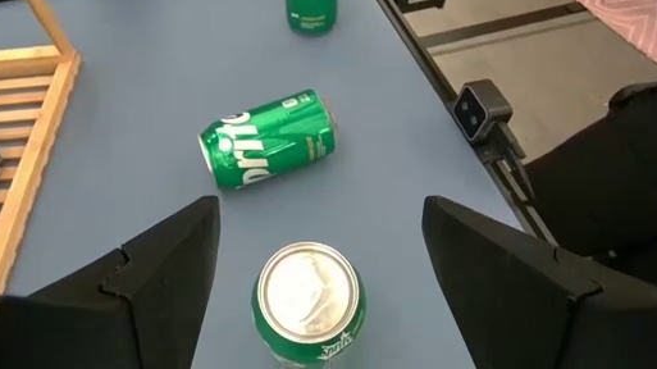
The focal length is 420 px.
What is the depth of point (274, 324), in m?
0.22
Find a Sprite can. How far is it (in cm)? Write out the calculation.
Location: (309, 305)
Endpoints: (251, 304), (365, 304)
Span in pixels = 365 - 251 = 114 px
Actual span ≈ 6.2 cm
Distance = focal length · actual span / span in pixels = 420 · 6.2 / 114 = 22.8 cm
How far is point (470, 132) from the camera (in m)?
0.41
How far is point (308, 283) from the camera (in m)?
0.23
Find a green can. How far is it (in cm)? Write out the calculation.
Location: (272, 139)
Endpoints: (206, 161), (332, 118)
Span in pixels = √((332 - 206)² + (161 - 118)²) = 133 px
Actual span ≈ 12.0 cm
Distance = focal length · actual span / span in pixels = 420 · 12.0 / 133 = 37.9 cm
